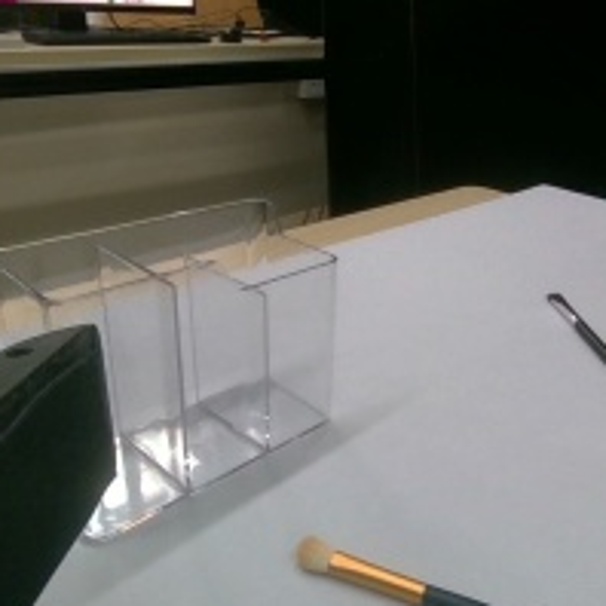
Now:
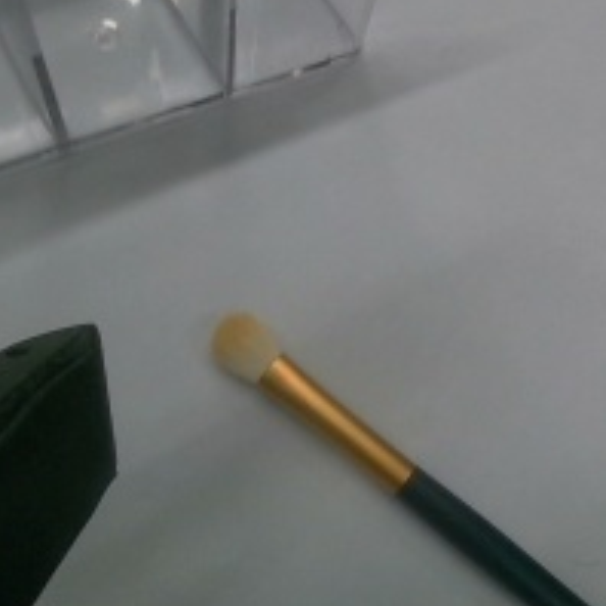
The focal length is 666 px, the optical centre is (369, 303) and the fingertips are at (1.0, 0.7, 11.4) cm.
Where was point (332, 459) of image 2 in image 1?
[378, 598]
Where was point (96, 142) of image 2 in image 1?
[203, 491]
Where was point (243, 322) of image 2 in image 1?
[311, 540]
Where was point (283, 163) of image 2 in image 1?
[305, 478]
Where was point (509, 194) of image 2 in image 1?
[434, 460]
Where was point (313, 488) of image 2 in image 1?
out of view
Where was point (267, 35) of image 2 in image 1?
[278, 425]
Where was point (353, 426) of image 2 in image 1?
[384, 573]
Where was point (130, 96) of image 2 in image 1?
[217, 467]
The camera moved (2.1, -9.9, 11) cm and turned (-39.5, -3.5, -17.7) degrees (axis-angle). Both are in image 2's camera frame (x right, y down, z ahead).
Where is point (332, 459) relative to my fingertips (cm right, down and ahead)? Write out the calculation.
Same point in image 1: (378, 598)
Lens distortion: small
Without the rotation = (378, 598) rotated by (39.5, 3.5, 17.7) degrees = (403, 120)
Parallax in y = 120 - 459 = -339 px
Pixels from centre = 120 - 303 = -183 px
Depth = (focal length · move down - pixels from centre · move ahead) / parallax = (666 · (-9.9) - (-183) · 11) / (-339) = (-6593.4 - (-2013)) / (-339) = -4580.4 / (-339) = 13.5 cm
Right of the camera = (x - centre x) · depth / focal length = (332 - 369) · 13.5 / 666 = -0.8 cm
Down from the camera = (y - centre y) · depth / focal length = (459 - 303) · 13.5 / 666 = 3.2 cm
Offset = (right, down, depth) - fingertips = (-0.8, 3.2, 13.5) - (1.0, 0.7, 11.4) = (-1.8, 2.5, 2.1) cm
Between the fingers? no
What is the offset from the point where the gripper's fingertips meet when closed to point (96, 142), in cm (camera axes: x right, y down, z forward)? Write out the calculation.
Same point in image 1: (203, 491)
Lens distortion: small
Without the rotation = (203, 491) rotated by (39.5, 3.5, 17.7) degrees = (260, -41)
Parallax in y = -41 - 142 = -183 px
Pixels from centre = -41 - 303 = -344 px
Depth = (focal length · move down - pixels from centre · move ahead) / parallax = (666 · (-9.9) - (-344) · 11) / (-183) = (-6593.4 - (-3784)) / (-183) = -2809.4 / (-183) = 15.4 cm
Right of the camera = (x - centre x) · depth / focal length = (96 - 369) · 15.4 / 666 = -6.3 cm
Down from the camera = (y - centre y) · depth / focal length = (142 - 303) · 15.4 / 666 = -3.7 cm
Offset = (right, down, depth) - fingertips = (-6.3, -3.7, 15.4) - (1.0, 0.7, 11.4) = (-7.3, -4.4, 4.0) cm
Between the fingers? no
